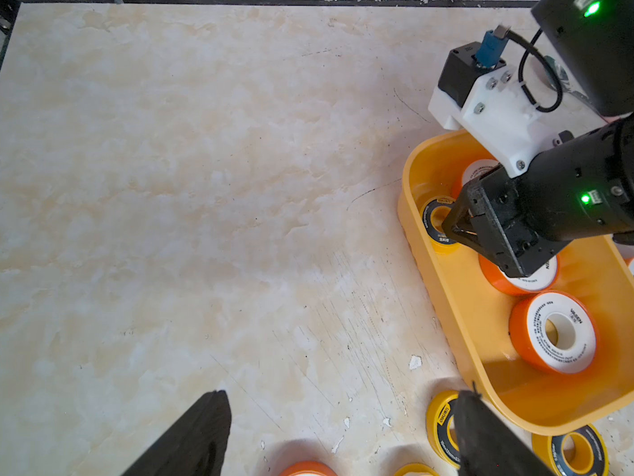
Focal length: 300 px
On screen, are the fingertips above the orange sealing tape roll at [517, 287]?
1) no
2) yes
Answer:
1) no
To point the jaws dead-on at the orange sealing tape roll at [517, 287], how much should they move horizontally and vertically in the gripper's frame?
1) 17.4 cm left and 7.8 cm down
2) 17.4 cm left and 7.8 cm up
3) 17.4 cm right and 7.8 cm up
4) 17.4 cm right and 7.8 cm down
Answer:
4) 17.4 cm right and 7.8 cm down
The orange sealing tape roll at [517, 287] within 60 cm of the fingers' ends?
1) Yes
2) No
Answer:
1) Yes
